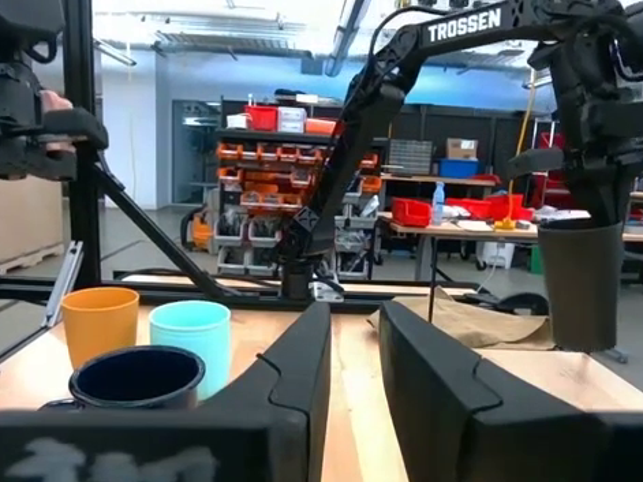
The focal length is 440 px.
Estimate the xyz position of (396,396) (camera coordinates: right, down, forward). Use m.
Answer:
(0.015, 0.031, 0.089)

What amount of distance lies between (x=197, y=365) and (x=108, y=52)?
19.253 feet

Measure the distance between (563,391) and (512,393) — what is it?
1.512 ft

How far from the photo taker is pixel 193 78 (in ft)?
17.48

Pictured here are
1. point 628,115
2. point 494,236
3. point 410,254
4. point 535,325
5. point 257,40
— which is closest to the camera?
point 628,115

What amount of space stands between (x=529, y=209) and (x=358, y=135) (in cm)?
229.1

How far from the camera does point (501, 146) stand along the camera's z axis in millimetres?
4667

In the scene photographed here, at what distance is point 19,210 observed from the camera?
11.974 ft

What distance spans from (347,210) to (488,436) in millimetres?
2233

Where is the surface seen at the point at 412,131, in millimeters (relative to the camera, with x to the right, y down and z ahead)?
(950, -1137, 4624)

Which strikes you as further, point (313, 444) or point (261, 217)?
point (261, 217)

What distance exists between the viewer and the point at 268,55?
17.247 ft

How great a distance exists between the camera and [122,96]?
5277 millimetres

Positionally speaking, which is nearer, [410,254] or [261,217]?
[261,217]

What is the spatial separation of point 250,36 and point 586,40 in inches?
202.92

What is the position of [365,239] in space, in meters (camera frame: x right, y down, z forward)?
(0.231, -0.007, 2.365)

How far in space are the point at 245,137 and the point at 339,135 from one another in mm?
1741

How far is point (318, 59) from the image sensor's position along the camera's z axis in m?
5.31

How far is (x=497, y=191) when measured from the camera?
4.32 m

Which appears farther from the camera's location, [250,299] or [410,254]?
[410,254]

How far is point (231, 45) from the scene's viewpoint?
5.17 m

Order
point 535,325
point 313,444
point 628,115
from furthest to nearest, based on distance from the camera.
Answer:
1. point 535,325
2. point 628,115
3. point 313,444

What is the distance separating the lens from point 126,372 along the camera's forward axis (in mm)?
377
